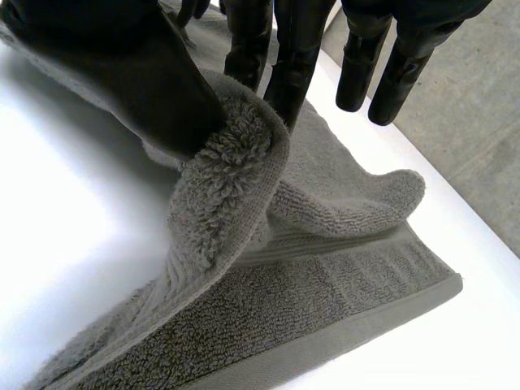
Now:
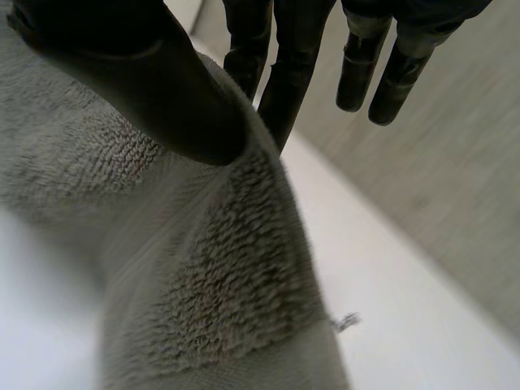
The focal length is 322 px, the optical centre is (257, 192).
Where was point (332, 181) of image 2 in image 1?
[461, 204]
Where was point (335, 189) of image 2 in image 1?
[466, 213]
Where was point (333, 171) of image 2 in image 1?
[461, 194]
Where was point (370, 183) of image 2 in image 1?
[508, 213]
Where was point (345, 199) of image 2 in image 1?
[477, 225]
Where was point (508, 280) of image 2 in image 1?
out of view
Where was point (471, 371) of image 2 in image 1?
out of view
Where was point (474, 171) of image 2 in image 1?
out of view
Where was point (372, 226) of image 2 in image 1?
[508, 259]
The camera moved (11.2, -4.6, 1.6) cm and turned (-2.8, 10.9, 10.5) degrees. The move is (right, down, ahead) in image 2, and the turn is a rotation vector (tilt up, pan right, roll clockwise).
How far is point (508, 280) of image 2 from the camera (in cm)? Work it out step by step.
Same point in image 1: out of view, so can't triangulate
Depth by eye ≈ 50.3 cm
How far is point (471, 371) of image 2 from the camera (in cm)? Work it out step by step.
Same point in image 1: out of view, so can't triangulate
Depth by eye ≈ 43.2 cm
